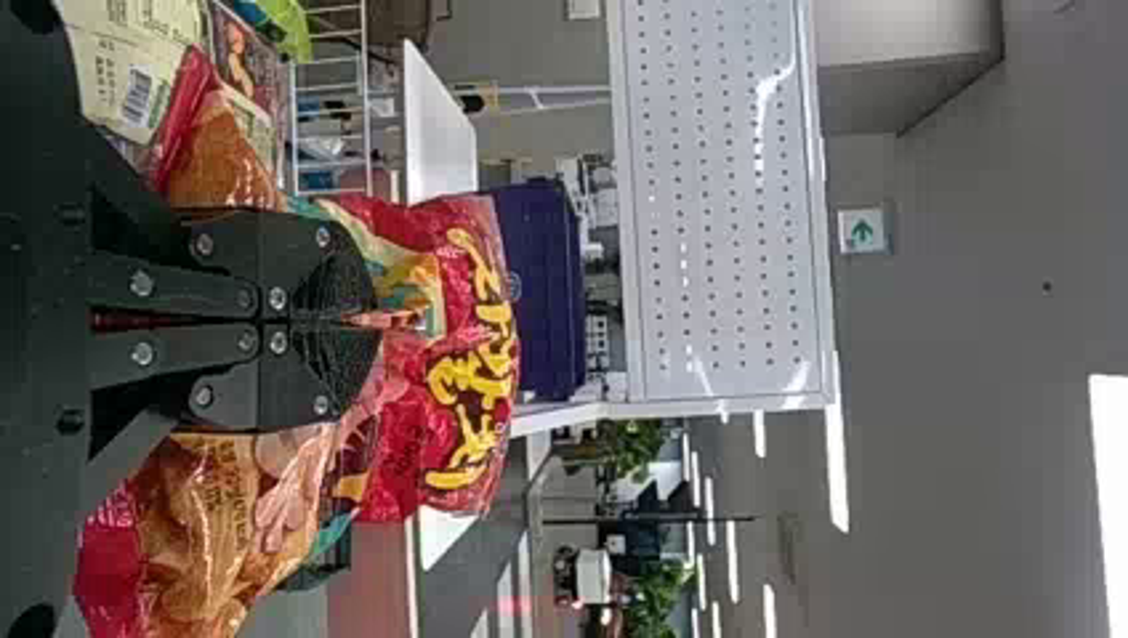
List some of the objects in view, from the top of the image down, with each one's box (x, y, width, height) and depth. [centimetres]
white perforated metal panel: [609, 0, 224, 407]; 53.9 cm
dark blue plastic crate: [490, 181, 95, 220]; 142.5 cm
green exit sign: [838, 207, 53, 48]; 305.0 cm
green potted plant: [556, 420, 109, 64]; 904.2 cm

